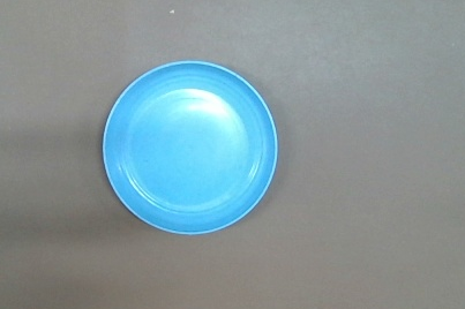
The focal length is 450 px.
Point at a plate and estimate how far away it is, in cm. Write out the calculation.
Location: (189, 147)
Edge pixels: (103, 148), (277, 148)
Apparent size = 277 - 103 = 174 px
Actual size ≈ 19.7 cm
Distance = focal length * actual size / apparent size = 450 * 19.7 / 174 = 50.9 cm
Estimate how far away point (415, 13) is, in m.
0.482
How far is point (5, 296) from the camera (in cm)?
57.5
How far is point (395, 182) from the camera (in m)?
0.527
